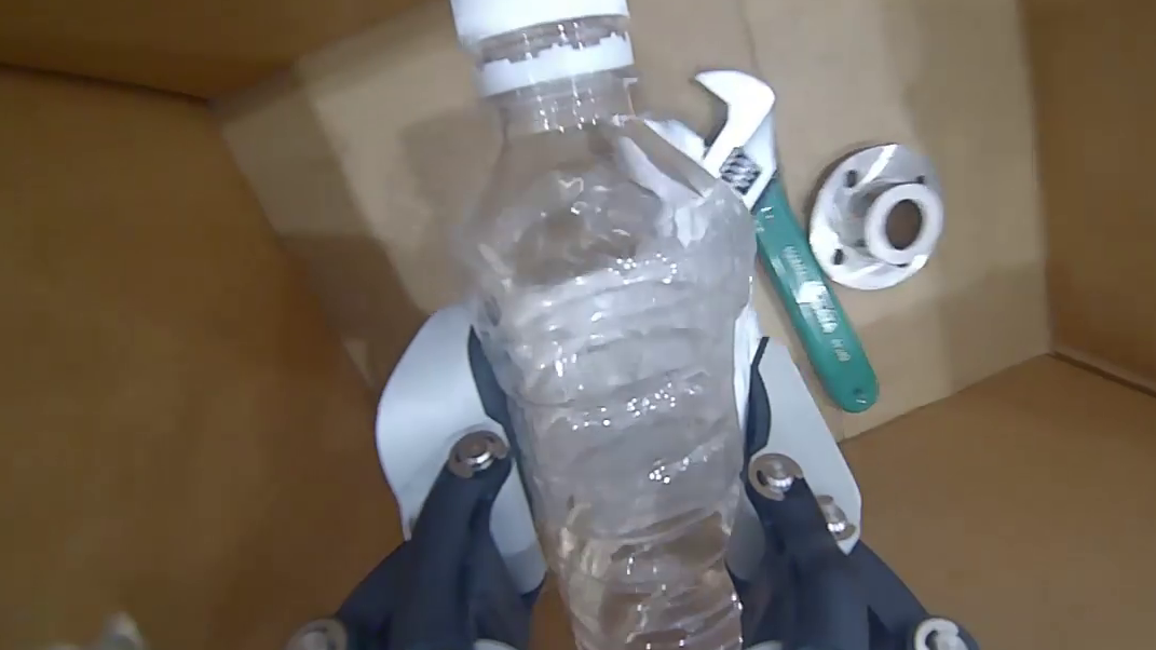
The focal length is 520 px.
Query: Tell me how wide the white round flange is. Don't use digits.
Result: Two inches
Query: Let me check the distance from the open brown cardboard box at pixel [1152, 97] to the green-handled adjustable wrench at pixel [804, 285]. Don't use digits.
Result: Five inches
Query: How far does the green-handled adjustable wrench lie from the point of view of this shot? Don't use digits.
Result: Eight inches
